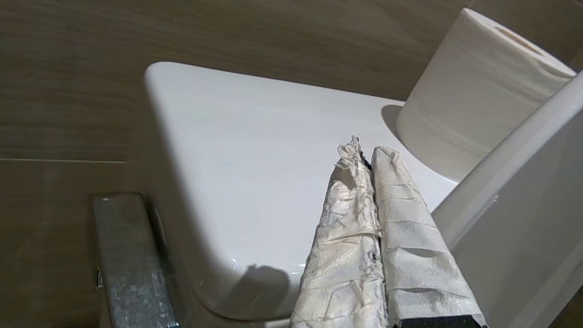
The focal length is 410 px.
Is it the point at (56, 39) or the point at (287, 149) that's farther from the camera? the point at (56, 39)
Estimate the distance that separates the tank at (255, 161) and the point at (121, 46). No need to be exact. 7 inches
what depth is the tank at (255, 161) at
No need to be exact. 10 inches
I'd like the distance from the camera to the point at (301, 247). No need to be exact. 8 inches
